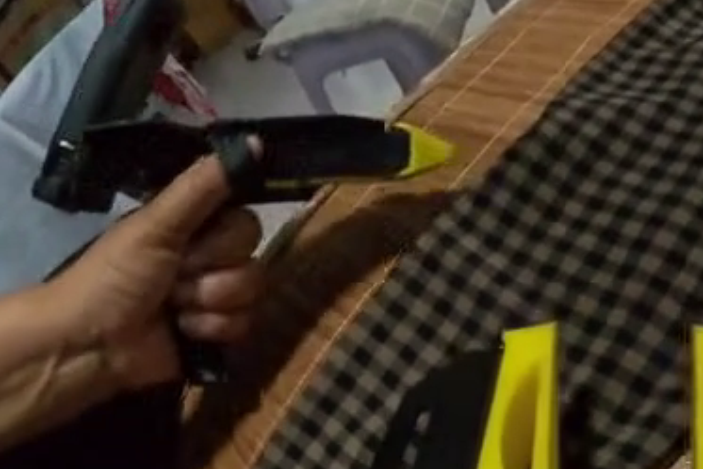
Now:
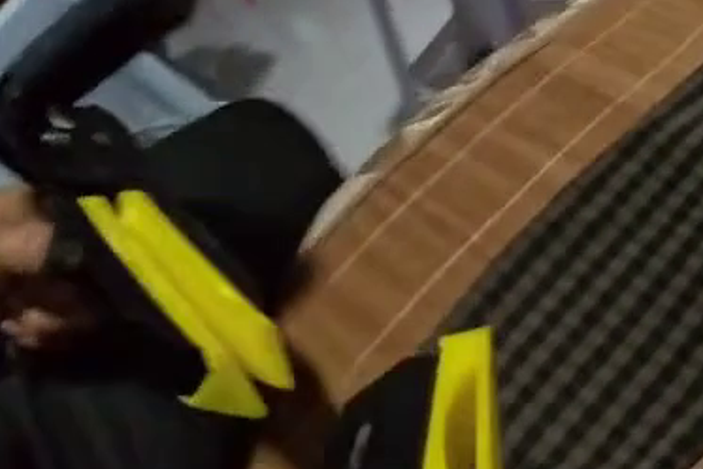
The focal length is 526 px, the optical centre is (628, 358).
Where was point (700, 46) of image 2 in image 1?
[598, 44]
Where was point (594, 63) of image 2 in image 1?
[480, 93]
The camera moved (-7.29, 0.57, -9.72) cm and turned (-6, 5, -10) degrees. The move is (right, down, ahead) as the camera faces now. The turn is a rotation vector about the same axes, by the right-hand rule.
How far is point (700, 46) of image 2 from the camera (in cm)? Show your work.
In image 1: (598, 44)
Lens distortion: too large to triangulate
Depth by eye ≈ 42.9 cm
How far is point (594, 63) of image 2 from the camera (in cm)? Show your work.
In image 1: (480, 93)
Lens distortion: too large to triangulate
Depth by eye ≈ 42.9 cm
